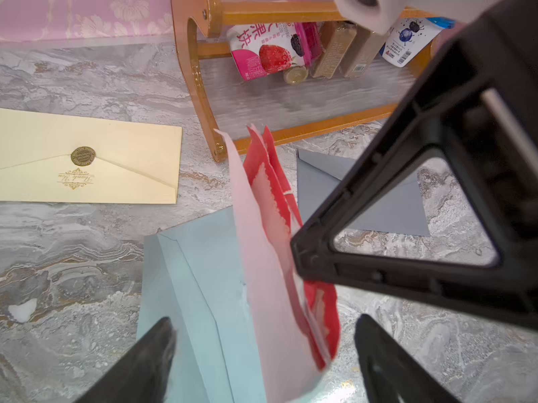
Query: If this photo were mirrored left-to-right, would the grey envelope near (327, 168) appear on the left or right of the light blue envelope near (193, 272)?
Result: left
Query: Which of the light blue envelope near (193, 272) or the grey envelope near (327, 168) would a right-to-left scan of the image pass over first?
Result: the grey envelope
